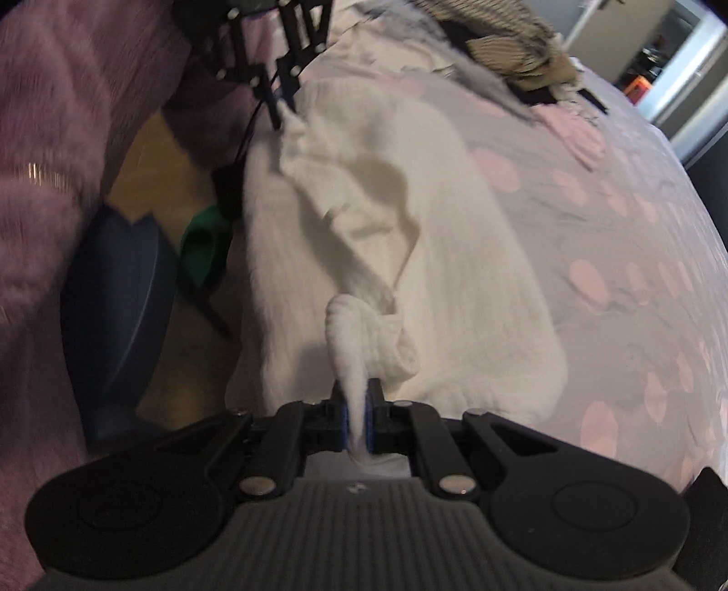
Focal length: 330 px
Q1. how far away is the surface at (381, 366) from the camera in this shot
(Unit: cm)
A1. 14.9

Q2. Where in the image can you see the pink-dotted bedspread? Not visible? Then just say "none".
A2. (636, 236)

